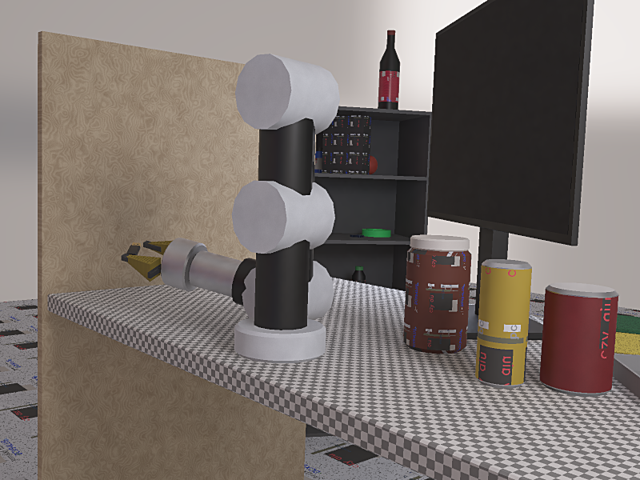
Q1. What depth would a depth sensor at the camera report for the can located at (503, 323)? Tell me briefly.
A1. Maybe 74.2 centimetres.

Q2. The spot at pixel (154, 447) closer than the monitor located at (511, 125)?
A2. no

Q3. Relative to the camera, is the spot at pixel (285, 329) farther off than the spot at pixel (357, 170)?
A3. no

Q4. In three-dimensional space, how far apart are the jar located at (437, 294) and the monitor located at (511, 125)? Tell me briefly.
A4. Roughly 27.2 centimetres in a straight line.

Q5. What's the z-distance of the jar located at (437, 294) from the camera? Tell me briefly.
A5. 88.0 centimetres.

